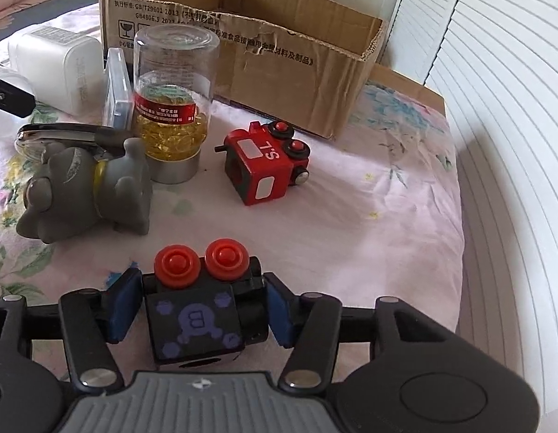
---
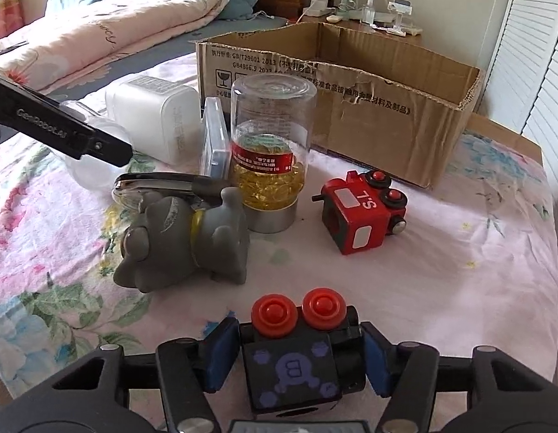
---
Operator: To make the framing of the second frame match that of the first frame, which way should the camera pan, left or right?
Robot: right
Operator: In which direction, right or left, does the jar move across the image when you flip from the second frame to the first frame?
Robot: left
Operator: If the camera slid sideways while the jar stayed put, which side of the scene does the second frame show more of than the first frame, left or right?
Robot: left
